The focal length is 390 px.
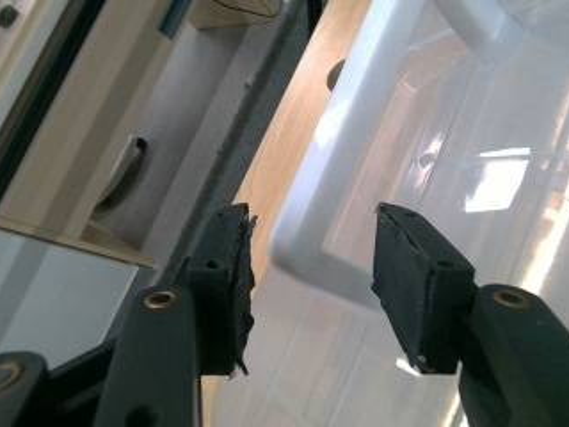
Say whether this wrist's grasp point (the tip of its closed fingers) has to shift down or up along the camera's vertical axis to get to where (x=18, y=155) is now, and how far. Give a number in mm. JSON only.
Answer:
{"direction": "up", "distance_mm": 131}

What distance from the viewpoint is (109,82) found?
1245mm

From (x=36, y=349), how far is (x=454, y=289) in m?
1.551

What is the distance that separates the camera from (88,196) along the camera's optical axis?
1294mm

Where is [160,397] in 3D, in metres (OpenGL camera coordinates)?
(-0.016, -0.024, -0.049)

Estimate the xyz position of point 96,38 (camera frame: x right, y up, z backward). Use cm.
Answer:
(-58.7, 54.8, -118.3)

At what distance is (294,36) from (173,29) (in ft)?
1.496

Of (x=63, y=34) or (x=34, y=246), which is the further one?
(x=34, y=246)

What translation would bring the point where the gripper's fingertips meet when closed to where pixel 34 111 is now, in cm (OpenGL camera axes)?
(-56.5, 23.0, -72.8)

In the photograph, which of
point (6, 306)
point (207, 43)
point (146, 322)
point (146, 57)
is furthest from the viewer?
point (207, 43)

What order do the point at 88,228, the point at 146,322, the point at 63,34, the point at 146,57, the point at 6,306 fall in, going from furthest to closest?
1. the point at 88,228
2. the point at 146,57
3. the point at 6,306
4. the point at 63,34
5. the point at 146,322

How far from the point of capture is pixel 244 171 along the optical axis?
55.38 inches

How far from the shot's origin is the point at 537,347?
58 millimetres

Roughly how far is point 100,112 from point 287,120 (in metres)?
0.984

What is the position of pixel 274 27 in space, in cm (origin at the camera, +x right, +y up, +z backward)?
(-4.1, 76.6, -158.1)

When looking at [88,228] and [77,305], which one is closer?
[77,305]

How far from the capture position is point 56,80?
0.855 metres

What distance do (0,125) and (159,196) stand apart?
683mm

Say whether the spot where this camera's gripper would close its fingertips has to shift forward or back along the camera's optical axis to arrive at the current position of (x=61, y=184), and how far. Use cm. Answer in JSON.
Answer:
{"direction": "forward", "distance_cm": 111.3}

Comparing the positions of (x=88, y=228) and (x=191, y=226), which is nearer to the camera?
(x=191, y=226)

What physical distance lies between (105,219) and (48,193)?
26.51 inches

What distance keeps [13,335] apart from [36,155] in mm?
584

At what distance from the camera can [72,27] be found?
84.7 cm

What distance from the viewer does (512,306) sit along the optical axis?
0.223 ft

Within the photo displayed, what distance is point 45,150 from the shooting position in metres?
1.166

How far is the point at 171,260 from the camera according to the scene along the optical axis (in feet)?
4.841

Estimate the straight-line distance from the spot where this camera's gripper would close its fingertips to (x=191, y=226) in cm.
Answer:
141.0
